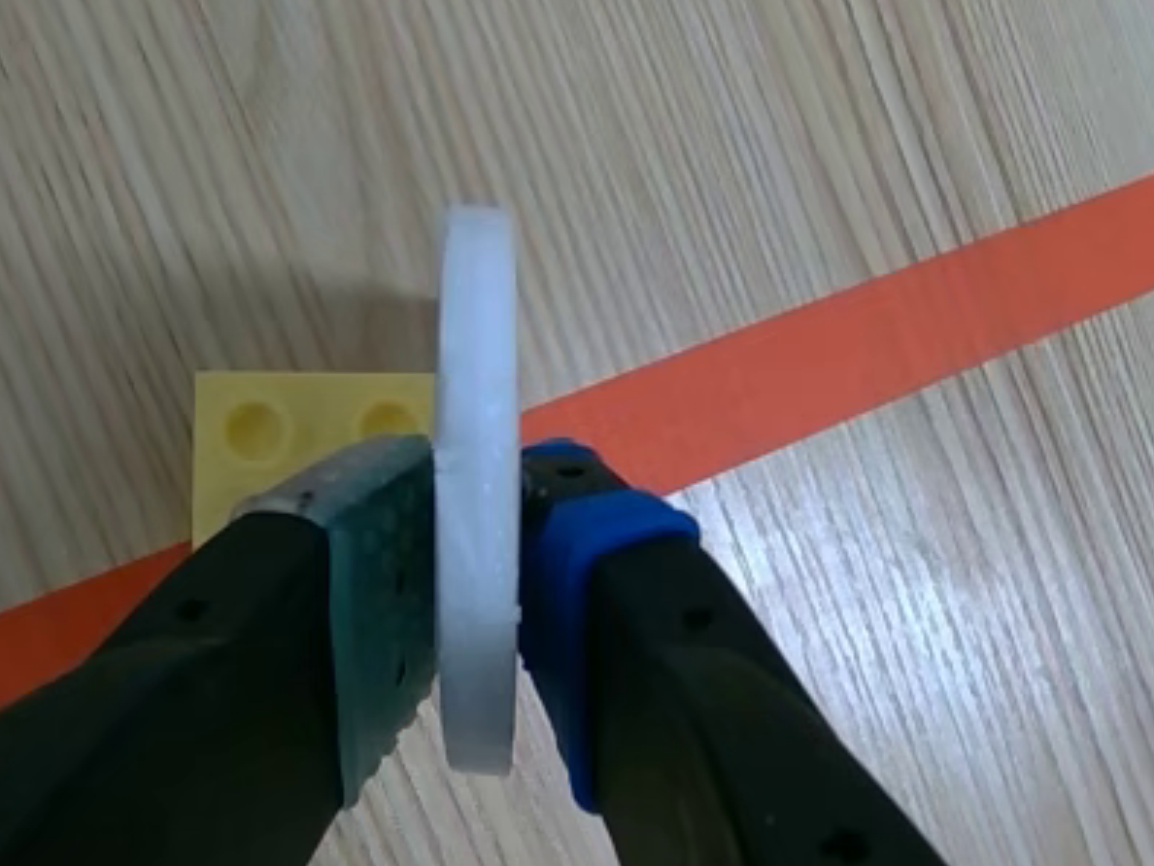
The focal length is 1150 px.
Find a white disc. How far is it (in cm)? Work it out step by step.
Location: (479, 465)
Edge pixels: (476, 205), (476, 771)
Size in pixels = 771 - 205 = 566 px
Actual size ≈ 4.8 cm
Distance from the camera = focal length × actual size / size in pixels = 1150 × 4.8 / 566 = 9.8 cm
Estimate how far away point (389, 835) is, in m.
0.167
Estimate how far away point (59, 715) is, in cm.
7.2
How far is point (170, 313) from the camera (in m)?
0.161
